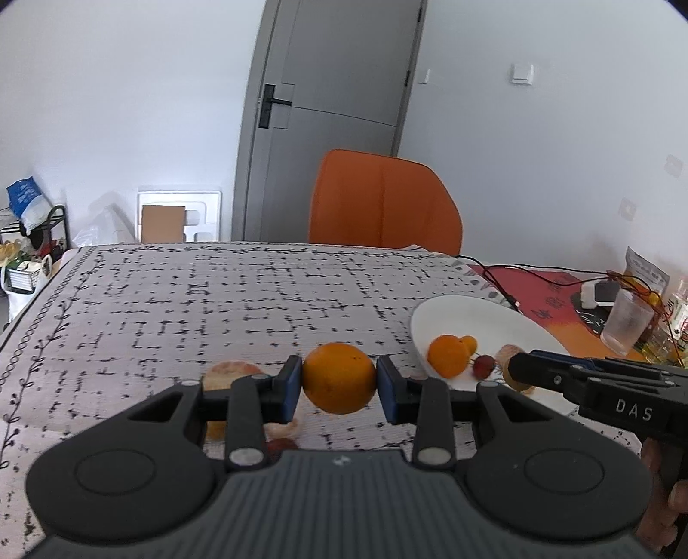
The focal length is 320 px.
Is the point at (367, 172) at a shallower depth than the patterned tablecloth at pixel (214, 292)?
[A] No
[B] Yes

A

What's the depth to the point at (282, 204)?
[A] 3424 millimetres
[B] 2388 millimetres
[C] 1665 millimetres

C

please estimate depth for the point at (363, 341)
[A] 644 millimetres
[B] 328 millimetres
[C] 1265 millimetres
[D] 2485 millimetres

B

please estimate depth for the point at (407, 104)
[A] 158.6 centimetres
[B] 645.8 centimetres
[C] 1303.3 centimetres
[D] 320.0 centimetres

A

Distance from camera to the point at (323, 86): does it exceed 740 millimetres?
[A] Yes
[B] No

A

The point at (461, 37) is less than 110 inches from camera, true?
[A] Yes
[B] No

A

